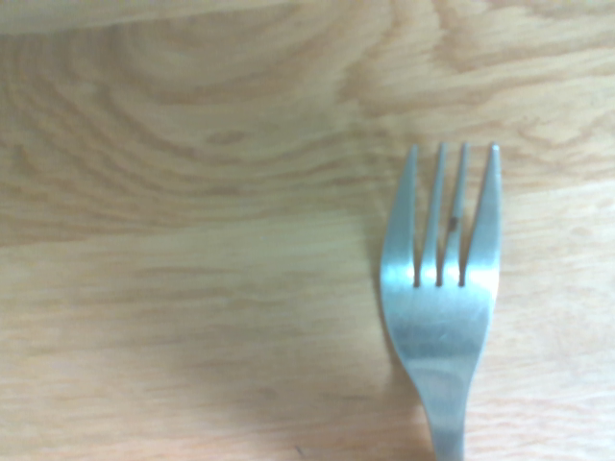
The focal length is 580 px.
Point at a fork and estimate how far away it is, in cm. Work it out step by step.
Location: (436, 304)
Opposite edges: (381, 299), (492, 303)
Size in pixels = sqrt((492 - 381)**2 + (303 - 299)**2) = 111 px
True size ~ 2.7 cm
Distance = focal length * true size / size in pixels = 580 * 2.7 / 111 = 14.1 cm
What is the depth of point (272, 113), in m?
0.142
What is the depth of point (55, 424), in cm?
14.5
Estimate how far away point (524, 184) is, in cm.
14.3
